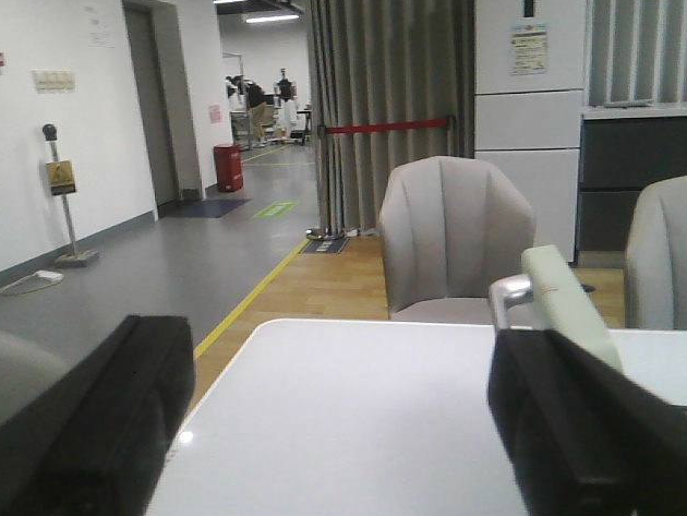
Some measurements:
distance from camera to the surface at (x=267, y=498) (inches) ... 22
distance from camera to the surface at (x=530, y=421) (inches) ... 3
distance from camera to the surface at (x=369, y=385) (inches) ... 30
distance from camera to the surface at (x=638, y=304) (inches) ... 48
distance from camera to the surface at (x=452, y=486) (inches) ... 22
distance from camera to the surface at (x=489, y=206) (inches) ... 67
